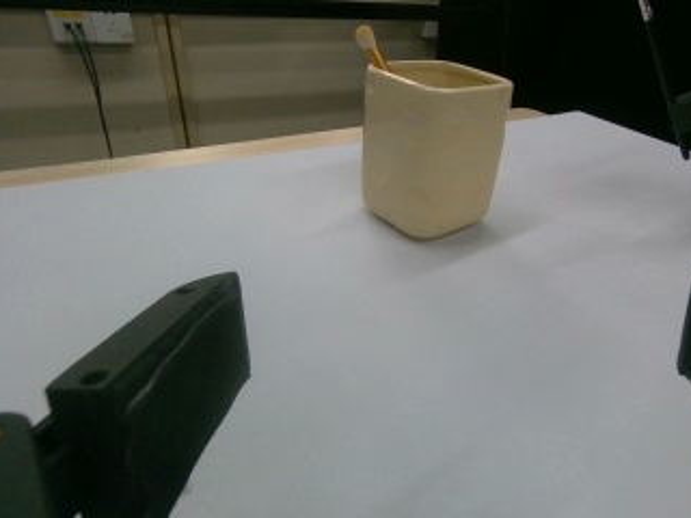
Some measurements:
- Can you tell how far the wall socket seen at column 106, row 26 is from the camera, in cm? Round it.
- I'd estimate 114 centimetres.
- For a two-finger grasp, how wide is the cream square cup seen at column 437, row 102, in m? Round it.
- I'd put it at 0.10 metres.
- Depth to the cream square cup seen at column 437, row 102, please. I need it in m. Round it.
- Maybe 0.28 metres.
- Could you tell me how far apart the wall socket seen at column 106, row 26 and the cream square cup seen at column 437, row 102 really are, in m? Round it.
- I'd say 1.25 metres.
